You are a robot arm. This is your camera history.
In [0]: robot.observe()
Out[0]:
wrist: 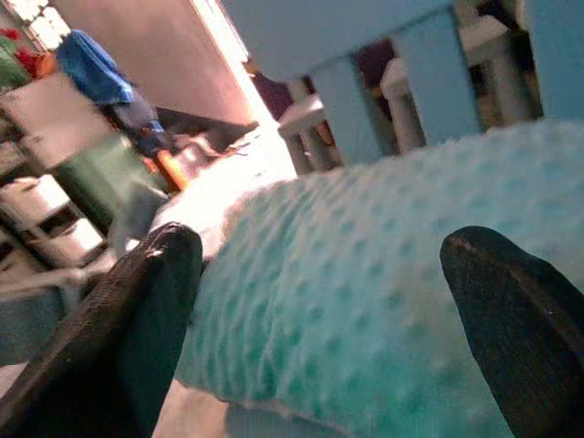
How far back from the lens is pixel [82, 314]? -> around 6.3 cm
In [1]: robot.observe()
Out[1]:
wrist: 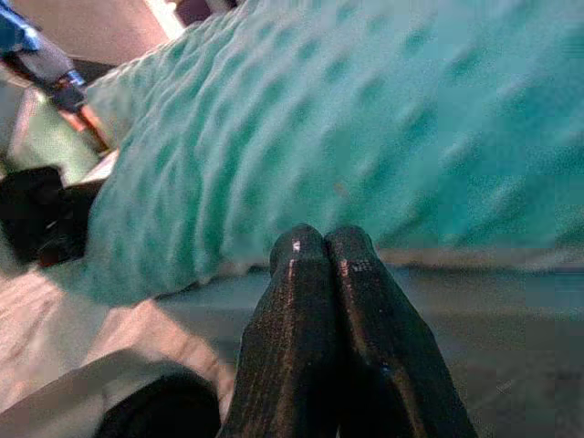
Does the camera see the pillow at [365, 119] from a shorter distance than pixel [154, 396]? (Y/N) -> Y
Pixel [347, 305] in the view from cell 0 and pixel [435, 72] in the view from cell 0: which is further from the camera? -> pixel [435, 72] in the view from cell 0
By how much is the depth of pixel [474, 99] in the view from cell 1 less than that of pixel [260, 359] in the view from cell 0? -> 10.5 cm
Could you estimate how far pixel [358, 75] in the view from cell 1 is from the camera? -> around 12.4 cm
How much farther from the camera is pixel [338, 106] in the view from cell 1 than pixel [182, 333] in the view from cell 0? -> 3.5 cm
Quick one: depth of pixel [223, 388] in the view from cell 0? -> around 23.2 cm
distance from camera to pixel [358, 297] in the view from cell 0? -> around 17.8 cm
